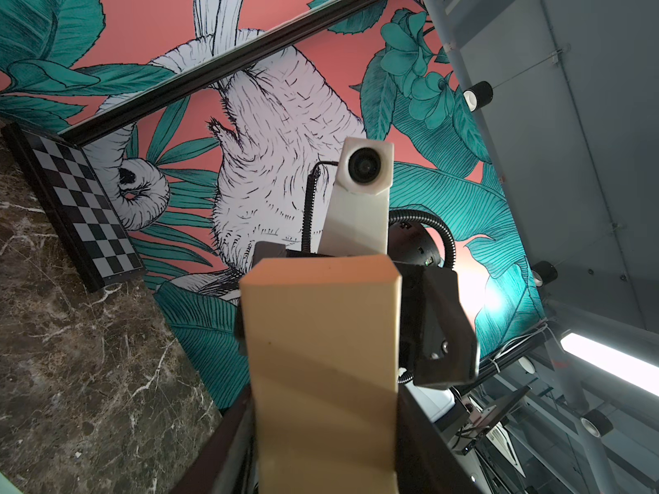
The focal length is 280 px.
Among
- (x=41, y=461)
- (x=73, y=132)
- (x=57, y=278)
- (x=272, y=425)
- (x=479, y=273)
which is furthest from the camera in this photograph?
(x=479, y=273)

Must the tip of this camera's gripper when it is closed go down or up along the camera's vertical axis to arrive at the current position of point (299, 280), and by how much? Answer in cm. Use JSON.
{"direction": "up", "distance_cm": 3.9}

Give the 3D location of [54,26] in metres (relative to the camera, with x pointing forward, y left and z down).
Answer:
(0.382, 0.399, -0.299)

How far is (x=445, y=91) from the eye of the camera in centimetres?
71.7

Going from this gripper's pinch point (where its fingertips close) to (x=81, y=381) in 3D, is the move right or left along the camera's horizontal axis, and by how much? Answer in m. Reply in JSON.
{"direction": "left", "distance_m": 0.329}

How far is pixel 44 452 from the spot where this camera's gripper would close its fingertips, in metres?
0.395

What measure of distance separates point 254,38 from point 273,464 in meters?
0.732

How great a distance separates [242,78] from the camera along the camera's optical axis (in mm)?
623

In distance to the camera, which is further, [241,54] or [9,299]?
[241,54]

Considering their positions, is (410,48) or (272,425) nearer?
(272,425)

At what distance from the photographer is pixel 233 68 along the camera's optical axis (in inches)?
24.03

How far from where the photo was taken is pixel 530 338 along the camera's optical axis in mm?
873

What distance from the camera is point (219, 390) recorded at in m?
0.715

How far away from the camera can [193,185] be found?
2.086 feet

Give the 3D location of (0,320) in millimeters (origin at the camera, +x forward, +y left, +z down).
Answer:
(306, 373, 78)

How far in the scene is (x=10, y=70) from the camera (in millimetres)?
401

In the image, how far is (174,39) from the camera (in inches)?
20.06

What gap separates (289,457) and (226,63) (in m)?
0.719

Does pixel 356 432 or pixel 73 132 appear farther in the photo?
pixel 73 132

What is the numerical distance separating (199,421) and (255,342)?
626 mm

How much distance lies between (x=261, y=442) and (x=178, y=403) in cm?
56.7

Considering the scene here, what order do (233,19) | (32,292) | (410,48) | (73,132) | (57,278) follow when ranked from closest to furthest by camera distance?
(32,292) → (57,278) → (233,19) → (73,132) → (410,48)

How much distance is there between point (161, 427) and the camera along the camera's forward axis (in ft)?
1.517

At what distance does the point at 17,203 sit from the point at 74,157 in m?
0.159

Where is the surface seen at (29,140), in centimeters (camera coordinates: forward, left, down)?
(41.8, 47.0, -15.7)

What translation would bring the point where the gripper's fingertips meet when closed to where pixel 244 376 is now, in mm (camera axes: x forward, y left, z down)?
(628, 221, 266)
